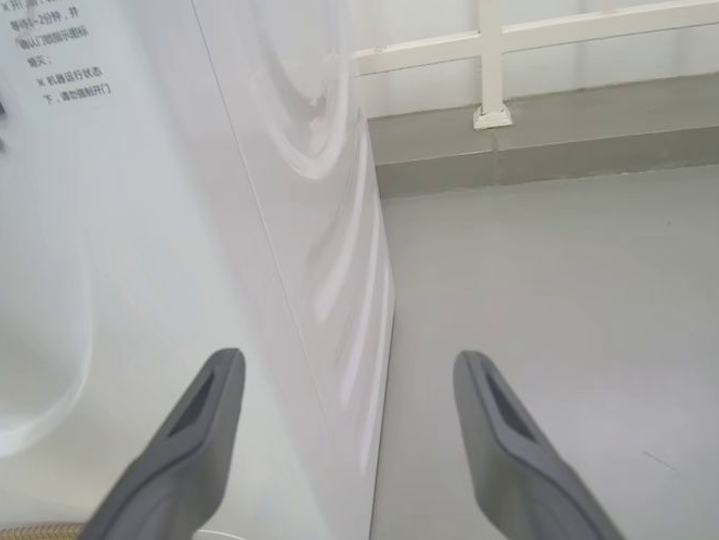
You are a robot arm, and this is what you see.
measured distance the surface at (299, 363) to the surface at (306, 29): 25.9 centimeters
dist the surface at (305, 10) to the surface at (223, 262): 25.8 centimeters
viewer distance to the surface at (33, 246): 28.0 centimeters
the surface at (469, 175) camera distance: 108.7 centimeters
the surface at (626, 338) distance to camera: 69.5 centimeters
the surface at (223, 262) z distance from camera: 25.2 centimeters
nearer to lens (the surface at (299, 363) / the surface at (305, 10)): The surface at (299, 363)
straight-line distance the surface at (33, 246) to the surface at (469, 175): 91.4 centimeters
